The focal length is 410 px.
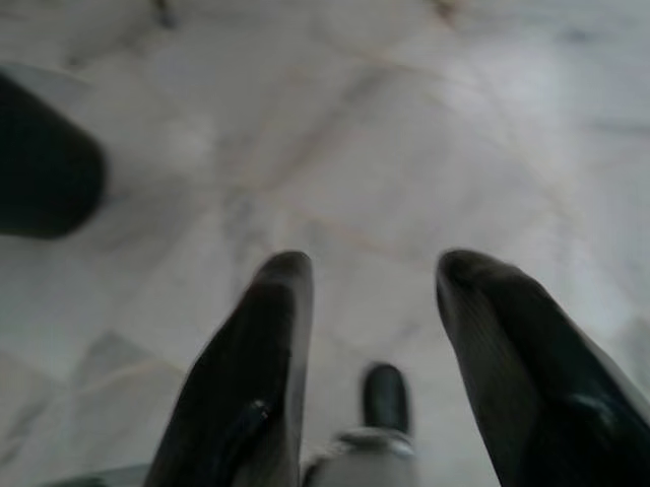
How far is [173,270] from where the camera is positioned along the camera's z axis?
0.803m

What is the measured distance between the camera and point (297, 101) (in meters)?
0.817

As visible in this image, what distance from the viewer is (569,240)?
68.6 cm

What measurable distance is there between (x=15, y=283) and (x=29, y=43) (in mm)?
535

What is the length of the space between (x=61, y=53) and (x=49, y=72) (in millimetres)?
50

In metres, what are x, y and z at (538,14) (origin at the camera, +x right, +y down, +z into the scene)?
(0.427, -0.441, 0.801)

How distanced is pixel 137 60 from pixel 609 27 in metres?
0.959

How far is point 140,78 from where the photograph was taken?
34.14 inches

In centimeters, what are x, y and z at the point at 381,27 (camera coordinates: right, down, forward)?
(11.9, -42.2, 81.7)

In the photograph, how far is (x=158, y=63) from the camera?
0.866m

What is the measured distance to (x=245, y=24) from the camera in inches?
33.61

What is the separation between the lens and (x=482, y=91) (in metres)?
0.789

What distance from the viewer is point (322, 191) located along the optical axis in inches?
30.92

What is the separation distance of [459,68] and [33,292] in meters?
0.965

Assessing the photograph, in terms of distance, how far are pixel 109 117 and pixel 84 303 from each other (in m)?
0.391

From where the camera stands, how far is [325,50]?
2.704 feet

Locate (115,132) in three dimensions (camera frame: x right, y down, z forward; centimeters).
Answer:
(-43.5, -22.3, 85.9)

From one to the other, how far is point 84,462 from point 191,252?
0.434m
